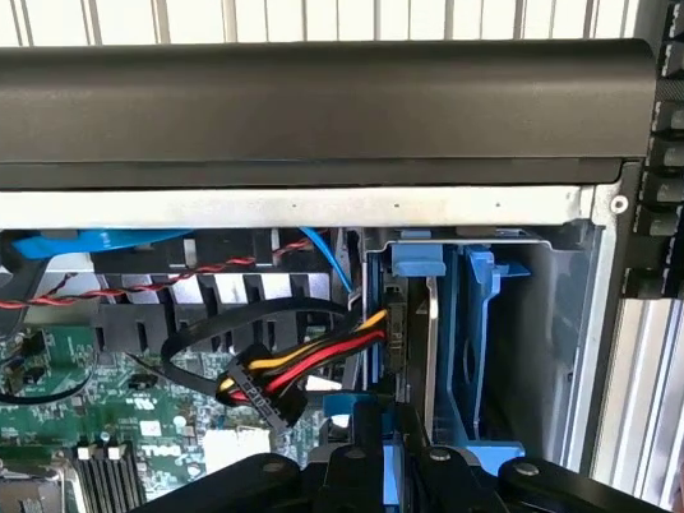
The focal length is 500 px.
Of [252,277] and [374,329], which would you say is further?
[252,277]

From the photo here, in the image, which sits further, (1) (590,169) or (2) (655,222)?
(2) (655,222)

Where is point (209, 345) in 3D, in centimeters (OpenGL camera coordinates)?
(-6.2, -4.2, -23.5)

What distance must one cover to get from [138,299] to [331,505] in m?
0.172

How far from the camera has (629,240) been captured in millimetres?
291

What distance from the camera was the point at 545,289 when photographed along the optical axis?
0.635ft

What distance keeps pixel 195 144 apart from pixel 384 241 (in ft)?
0.204

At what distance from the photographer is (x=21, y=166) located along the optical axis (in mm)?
139

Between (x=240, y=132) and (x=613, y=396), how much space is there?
0.331m

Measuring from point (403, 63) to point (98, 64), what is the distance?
0.263 feet

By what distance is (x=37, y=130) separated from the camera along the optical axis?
0.443 ft

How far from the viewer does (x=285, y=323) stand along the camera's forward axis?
230 mm

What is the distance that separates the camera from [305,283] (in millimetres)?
221

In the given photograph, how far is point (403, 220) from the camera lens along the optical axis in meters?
0.140

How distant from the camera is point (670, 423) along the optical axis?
350 mm

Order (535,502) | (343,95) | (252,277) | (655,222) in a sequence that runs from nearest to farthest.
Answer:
1. (535,502)
2. (343,95)
3. (252,277)
4. (655,222)

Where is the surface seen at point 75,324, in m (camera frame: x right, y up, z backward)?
(-0.171, -0.044, -0.320)

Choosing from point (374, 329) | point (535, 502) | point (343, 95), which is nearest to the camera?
point (535, 502)

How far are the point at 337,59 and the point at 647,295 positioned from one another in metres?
0.251

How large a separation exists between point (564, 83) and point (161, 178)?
0.360 ft

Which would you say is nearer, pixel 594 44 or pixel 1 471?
pixel 594 44

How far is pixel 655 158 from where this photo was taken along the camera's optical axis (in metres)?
0.271

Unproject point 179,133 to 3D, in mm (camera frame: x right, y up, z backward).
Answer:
(-43, 32, -134)
